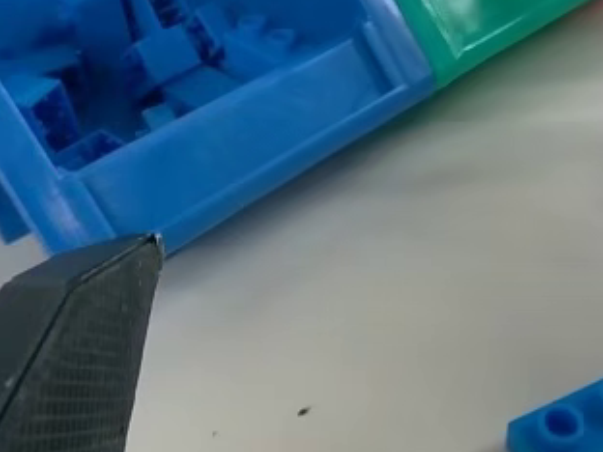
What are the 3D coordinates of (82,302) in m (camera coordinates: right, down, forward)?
(-0.022, 0.008, 0.078)

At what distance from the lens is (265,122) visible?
8.39 inches

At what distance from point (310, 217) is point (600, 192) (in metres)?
0.091

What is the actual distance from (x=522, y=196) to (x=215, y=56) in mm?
124

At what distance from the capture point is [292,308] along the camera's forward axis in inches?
8.17

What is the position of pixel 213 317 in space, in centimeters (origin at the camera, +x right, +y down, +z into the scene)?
(-2.3, 2.5, 20.9)

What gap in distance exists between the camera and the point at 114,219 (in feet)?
0.633

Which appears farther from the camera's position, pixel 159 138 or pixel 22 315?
pixel 159 138

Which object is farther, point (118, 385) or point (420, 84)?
point (420, 84)

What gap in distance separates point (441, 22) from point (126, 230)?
123mm

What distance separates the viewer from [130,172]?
0.196 m

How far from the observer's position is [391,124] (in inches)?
10.75

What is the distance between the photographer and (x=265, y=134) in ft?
0.697

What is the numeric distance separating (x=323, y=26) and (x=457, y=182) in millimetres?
67

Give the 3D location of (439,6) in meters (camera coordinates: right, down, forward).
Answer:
(0.046, -0.072, 0.247)

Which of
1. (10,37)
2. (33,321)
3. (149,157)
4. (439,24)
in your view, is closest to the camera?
(33,321)

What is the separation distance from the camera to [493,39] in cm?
25.6

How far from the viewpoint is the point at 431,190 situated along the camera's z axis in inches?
9.52

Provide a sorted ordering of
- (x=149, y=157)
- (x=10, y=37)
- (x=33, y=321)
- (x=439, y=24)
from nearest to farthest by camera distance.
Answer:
1. (x=33, y=321)
2. (x=149, y=157)
3. (x=439, y=24)
4. (x=10, y=37)

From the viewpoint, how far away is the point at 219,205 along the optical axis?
8.06 inches

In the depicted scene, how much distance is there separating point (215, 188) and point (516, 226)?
0.089 m

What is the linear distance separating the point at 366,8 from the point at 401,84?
0.025 metres

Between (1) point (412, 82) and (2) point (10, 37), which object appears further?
(2) point (10, 37)
